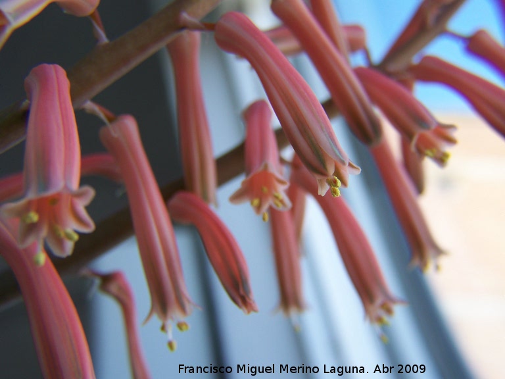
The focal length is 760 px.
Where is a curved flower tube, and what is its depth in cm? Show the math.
Position in the image: (149, 226)
Edge pixels: (120, 117), (175, 346)
Span in pixels = sqrt((175 - 120)^2 + (346 - 117)^2) = 236 px
Real span ≈ 3.5 cm
Depth = focal length * real span / span in pixels = 760 * 3.5 / 236 = 11.3 cm
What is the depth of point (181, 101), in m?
0.127
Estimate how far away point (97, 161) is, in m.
0.129
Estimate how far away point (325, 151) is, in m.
0.098
